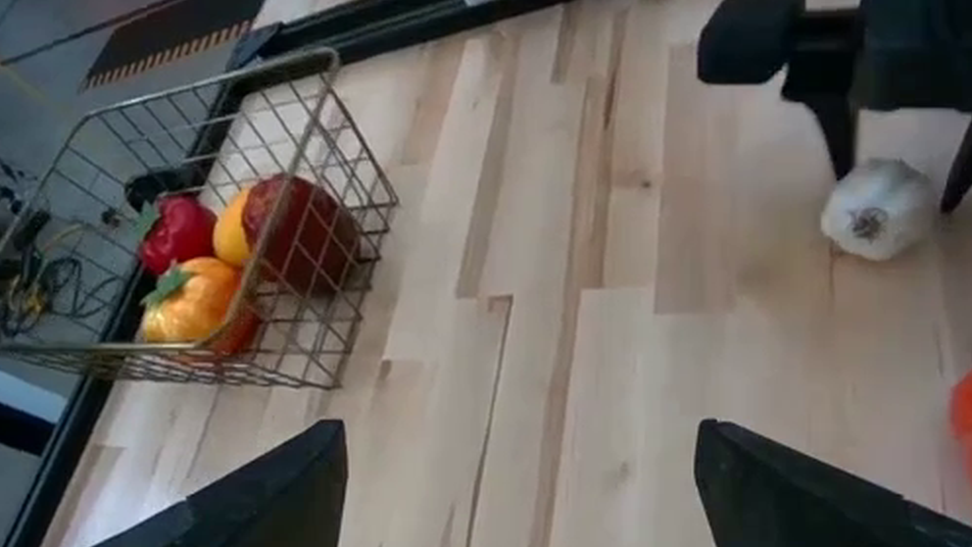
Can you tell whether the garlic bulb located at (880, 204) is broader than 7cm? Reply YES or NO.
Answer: NO
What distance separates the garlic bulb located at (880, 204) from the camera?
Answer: approx. 296mm
